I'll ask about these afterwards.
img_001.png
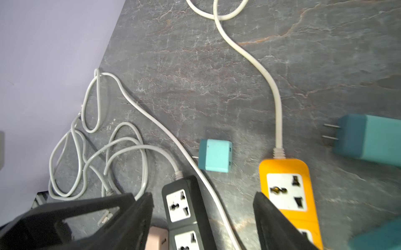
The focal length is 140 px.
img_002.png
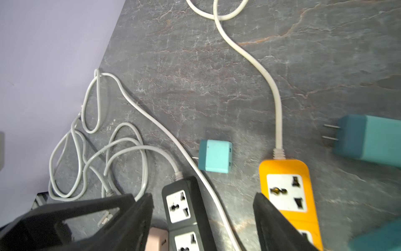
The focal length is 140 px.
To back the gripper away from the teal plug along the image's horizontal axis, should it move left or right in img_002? Left
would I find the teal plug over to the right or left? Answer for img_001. Right
